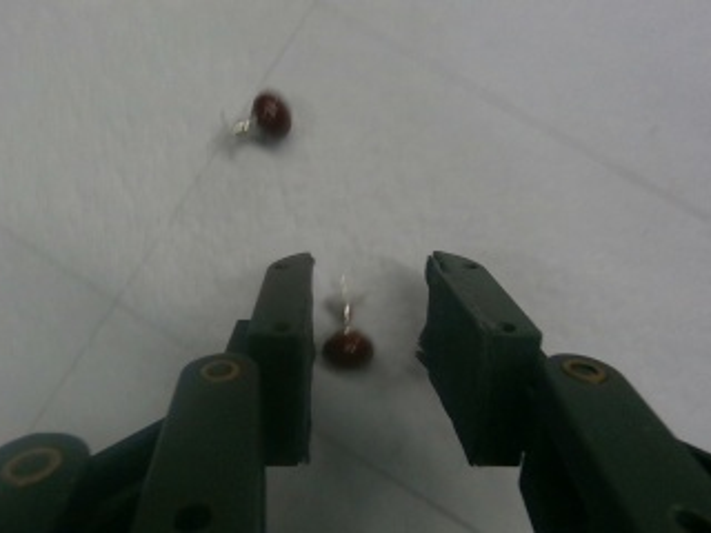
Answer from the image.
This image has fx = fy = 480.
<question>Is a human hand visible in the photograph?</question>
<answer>No.</answer>
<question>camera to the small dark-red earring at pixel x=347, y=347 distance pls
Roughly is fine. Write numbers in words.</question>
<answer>eleven centimetres</answer>
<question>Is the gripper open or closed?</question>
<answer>The gripper is open.</answer>
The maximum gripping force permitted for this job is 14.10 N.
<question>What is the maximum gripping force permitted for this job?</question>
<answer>The maximum permitted gripping force is 14.10 N.</answer>
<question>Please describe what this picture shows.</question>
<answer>Two dark gripper fingers are positioned over a pale surface with faint lines, on which lie two small, rounded, dark-red objects with thin, shiny metallic parts, one of them between the fingers.</answer>
